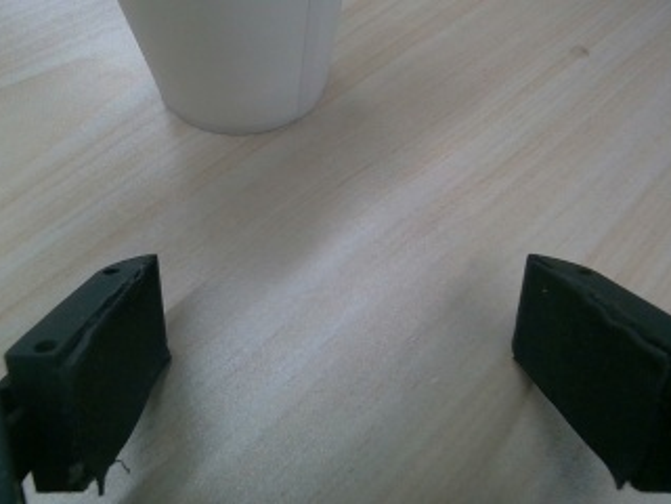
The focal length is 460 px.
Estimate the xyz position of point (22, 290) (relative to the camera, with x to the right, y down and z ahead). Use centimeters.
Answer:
(-7.7, 1.0, 10.5)

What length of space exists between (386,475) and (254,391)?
32 millimetres

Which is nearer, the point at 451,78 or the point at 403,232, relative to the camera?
the point at 403,232

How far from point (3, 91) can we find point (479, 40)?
158 mm

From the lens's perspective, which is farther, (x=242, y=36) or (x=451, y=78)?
(x=451, y=78)

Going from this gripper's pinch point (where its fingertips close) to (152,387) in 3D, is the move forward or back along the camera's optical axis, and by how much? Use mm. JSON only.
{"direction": "back", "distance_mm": 24}

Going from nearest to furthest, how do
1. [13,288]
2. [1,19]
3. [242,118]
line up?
[13,288]
[242,118]
[1,19]

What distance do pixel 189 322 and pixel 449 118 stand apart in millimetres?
97

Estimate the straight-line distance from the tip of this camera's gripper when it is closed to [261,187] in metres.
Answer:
0.03

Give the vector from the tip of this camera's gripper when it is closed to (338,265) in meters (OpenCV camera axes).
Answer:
(0.001, -0.004, 0.001)

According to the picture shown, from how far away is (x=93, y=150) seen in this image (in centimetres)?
12.6

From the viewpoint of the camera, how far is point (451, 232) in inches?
4.82

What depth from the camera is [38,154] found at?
12.4 centimetres

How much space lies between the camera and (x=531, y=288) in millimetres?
89

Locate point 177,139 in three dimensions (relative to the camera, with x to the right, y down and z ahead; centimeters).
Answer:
(-4.7, -3.3, 13.0)

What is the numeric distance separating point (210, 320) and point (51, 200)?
57 millimetres

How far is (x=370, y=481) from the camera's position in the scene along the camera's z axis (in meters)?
0.09

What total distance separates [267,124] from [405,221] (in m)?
0.05

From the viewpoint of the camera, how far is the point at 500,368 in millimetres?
105

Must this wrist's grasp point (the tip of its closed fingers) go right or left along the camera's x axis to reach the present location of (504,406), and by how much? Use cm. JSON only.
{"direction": "right", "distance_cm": 3.7}

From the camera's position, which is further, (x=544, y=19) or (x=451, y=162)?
(x=544, y=19)

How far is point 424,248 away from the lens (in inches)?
4.71

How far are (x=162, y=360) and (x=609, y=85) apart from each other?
0.16m

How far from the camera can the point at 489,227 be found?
12.4 cm

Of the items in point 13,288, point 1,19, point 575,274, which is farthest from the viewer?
point 1,19

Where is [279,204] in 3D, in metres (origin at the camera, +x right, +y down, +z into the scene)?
(-0.015, -0.013, 0.122)

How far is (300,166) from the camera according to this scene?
0.424 feet
